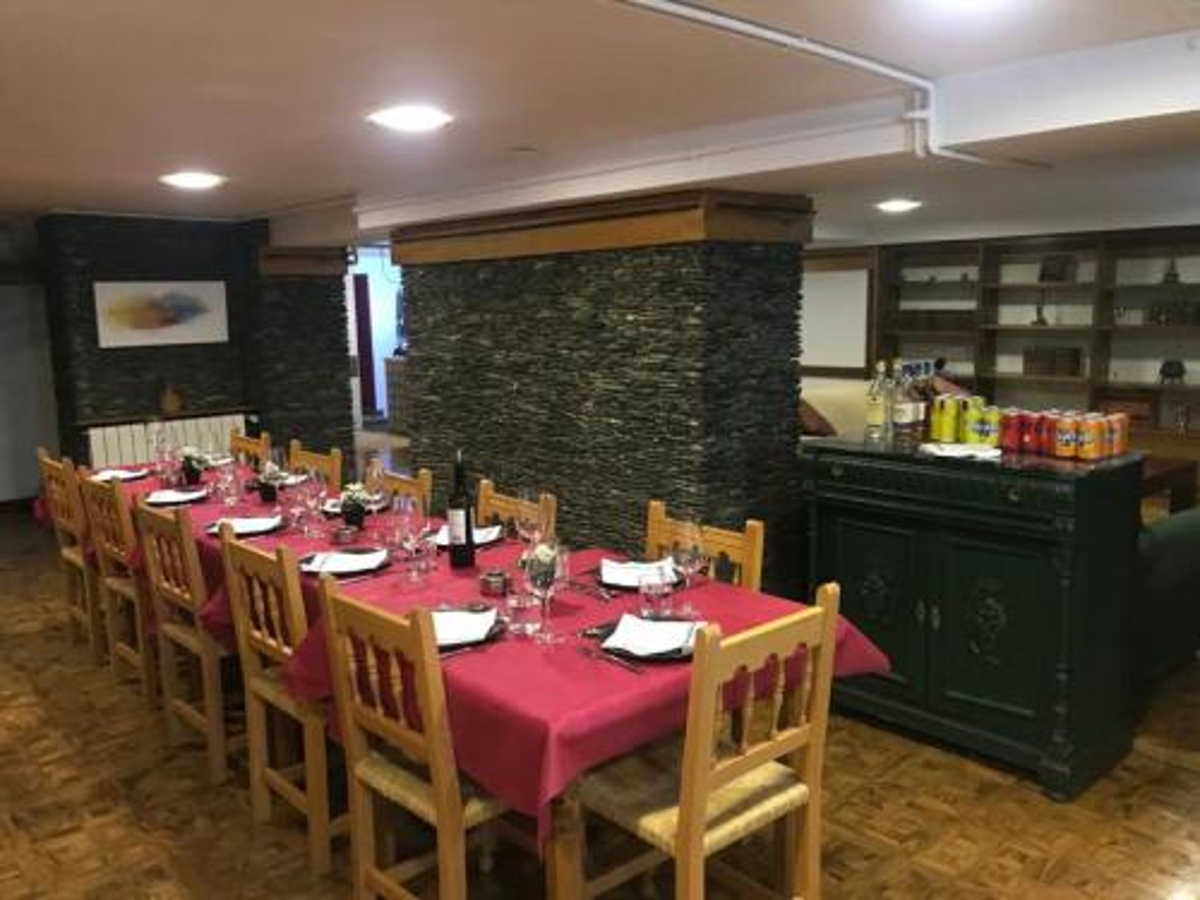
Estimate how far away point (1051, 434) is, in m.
2.982
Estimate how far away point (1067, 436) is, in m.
2.922
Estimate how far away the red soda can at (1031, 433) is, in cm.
302.3
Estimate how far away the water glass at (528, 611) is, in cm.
229.7
